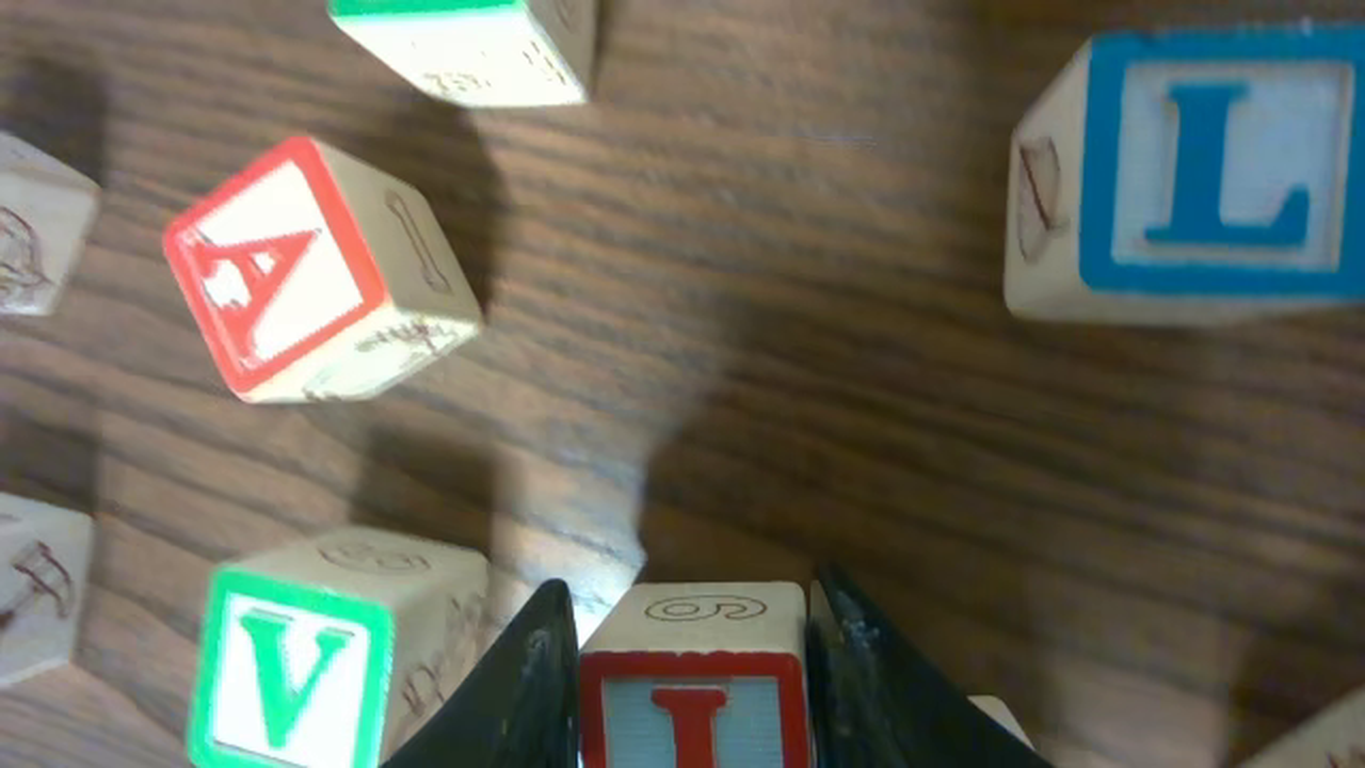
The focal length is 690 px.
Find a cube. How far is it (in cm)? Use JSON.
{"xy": [310, 257], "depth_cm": 9.7}
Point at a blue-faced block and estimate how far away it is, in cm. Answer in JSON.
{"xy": [1186, 152], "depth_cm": 7.8}
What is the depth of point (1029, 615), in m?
0.108
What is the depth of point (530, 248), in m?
0.123
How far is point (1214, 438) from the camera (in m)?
0.104
